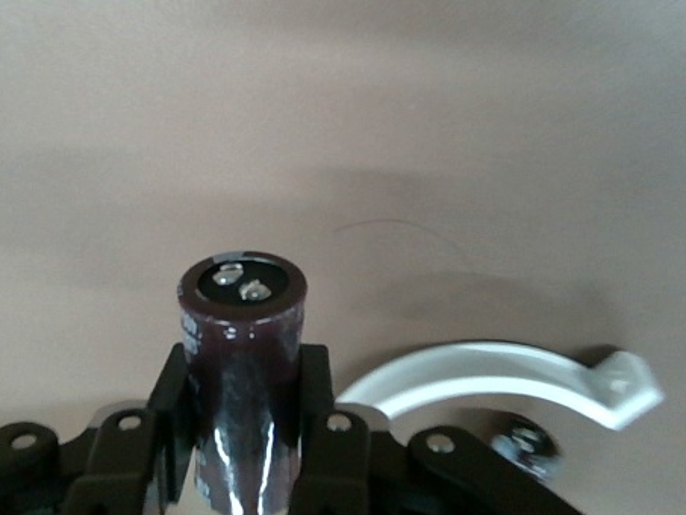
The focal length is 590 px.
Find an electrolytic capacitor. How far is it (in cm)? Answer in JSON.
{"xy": [238, 382], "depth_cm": 13.1}
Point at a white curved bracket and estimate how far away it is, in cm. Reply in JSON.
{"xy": [500, 379], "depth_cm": 23.7}
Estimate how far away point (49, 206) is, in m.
0.247
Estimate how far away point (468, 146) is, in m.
0.231
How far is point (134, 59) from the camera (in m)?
0.225
